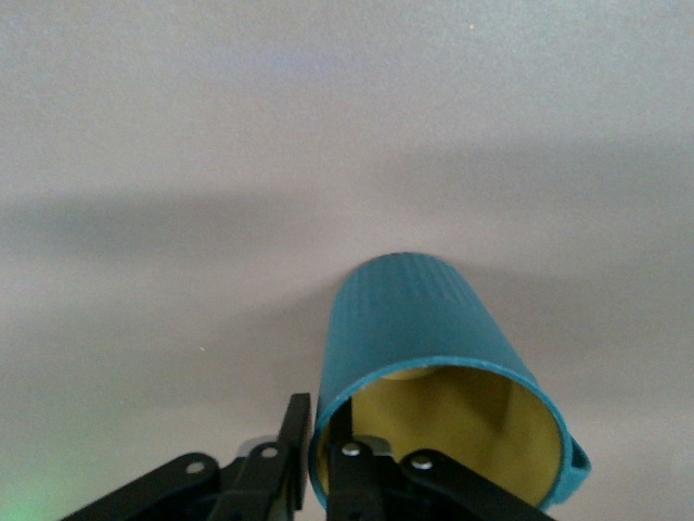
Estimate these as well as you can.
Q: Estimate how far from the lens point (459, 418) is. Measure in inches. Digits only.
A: 7.7
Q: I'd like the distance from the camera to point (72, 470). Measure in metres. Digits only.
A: 0.274
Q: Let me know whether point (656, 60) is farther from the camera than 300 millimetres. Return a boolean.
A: false
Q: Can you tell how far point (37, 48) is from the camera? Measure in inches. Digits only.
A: 7.1
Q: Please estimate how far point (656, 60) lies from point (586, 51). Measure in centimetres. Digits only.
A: 3.1
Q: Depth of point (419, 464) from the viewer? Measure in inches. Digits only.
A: 4.2
